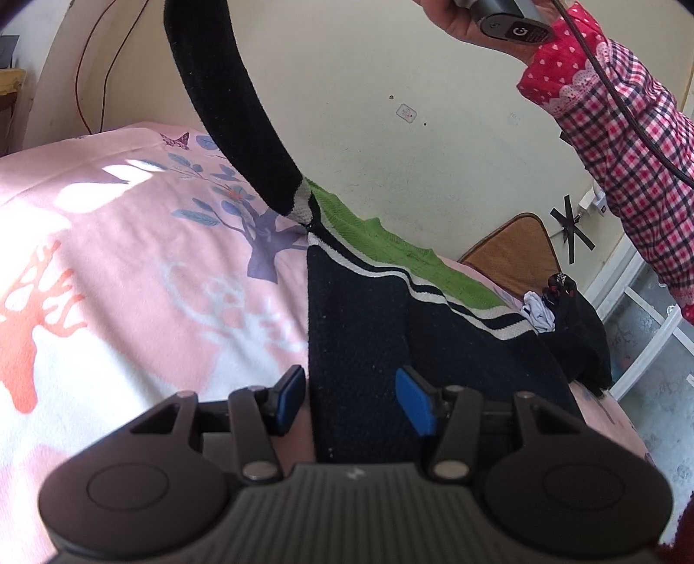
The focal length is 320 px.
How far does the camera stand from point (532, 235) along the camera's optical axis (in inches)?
26.08

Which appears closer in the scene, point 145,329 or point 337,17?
point 145,329

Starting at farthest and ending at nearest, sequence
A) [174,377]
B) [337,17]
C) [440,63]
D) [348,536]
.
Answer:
[440,63] > [337,17] > [174,377] > [348,536]

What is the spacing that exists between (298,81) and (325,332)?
1.461 feet

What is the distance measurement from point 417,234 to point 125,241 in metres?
0.542

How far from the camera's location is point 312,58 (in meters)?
0.419

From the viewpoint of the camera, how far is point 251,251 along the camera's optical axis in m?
0.249

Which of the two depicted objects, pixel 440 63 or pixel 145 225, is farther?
pixel 440 63

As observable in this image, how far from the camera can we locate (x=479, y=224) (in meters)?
0.641

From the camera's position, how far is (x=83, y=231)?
15.0 centimetres

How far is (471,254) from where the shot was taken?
665mm

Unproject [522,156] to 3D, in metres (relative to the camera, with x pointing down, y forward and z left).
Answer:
(-0.289, 0.566, -0.348)

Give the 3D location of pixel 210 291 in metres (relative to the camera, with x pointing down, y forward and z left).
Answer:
(-0.002, 0.183, 0.088)

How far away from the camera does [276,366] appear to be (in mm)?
164

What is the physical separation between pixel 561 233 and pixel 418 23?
0.592 m

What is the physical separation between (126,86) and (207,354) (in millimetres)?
551

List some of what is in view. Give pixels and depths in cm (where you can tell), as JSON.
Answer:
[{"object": "pink bedspread", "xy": [130, 269], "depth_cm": 15.5}, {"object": "dark knit sweater", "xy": [360, 330]}]

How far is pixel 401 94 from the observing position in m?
0.475
